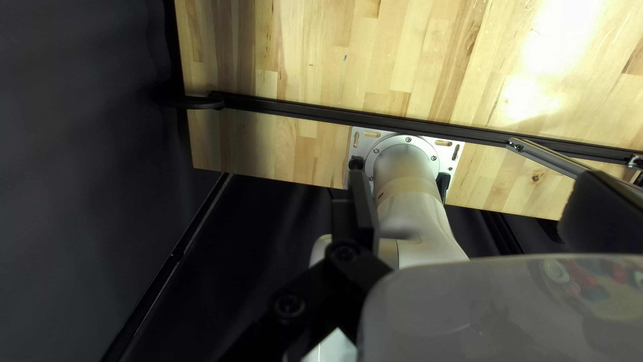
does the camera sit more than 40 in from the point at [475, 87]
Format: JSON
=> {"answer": false}
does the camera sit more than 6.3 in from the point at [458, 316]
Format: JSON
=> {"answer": false}
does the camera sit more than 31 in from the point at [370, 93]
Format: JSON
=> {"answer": false}
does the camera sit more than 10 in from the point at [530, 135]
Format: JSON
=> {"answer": true}
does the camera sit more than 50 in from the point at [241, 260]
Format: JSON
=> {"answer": false}
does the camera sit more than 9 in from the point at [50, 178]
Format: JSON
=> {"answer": true}
